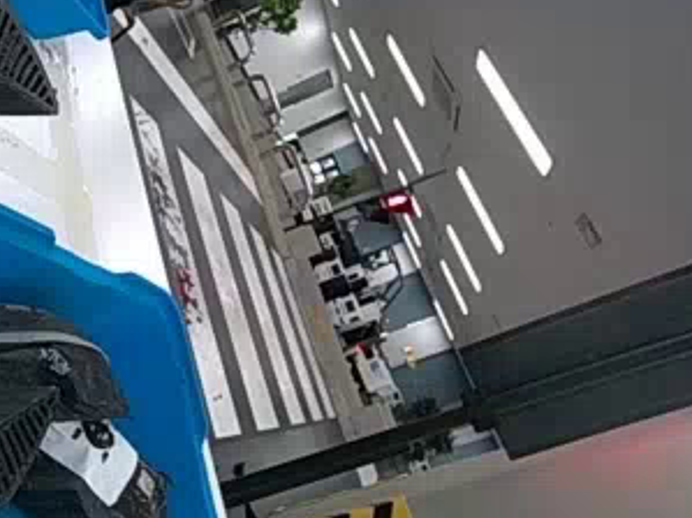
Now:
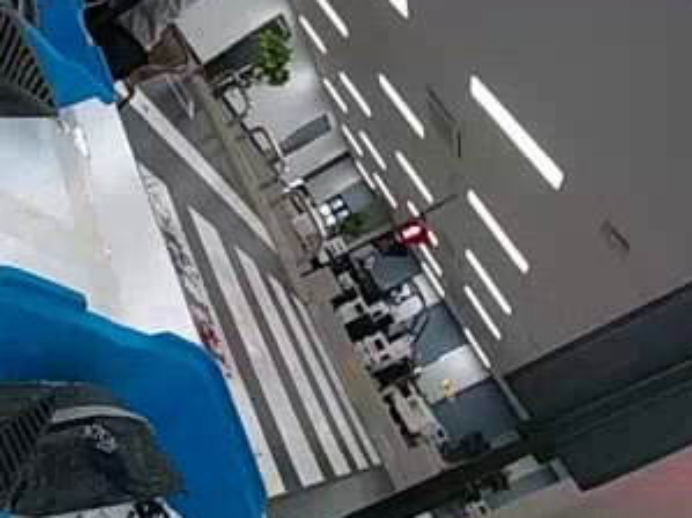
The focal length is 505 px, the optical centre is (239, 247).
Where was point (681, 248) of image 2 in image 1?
[648, 247]
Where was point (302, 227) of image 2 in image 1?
[290, 182]
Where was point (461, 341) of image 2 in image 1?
[430, 311]
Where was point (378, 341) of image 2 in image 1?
[350, 302]
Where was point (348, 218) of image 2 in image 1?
[337, 179]
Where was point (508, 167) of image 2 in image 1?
[500, 148]
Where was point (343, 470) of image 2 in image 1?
[298, 419]
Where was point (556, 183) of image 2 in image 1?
[544, 170]
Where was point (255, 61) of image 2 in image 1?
[264, 4]
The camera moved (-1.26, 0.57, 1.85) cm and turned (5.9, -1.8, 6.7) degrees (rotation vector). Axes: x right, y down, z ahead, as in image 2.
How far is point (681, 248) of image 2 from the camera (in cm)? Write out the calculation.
In image 1: (648, 247)
Lens distortion: small
Corrected for the turn = (648, 247) rotated by (-5.9, 1.8, -6.7) degrees = (675, 250)
Shift in x = 675 - 681 = -6 px, too small to triangulate
Depth by eye ~ 314.9 cm
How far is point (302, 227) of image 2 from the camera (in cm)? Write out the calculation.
In image 1: (290, 182)
Lens distortion: small
Corrected for the turn = (290, 182) rotated by (-5.9, 1.8, -6.7) degrees = (301, 228)
Shift in x = 301 - 302 = -1 px, too small to triangulate
Depth by eye ~ 791.2 cm
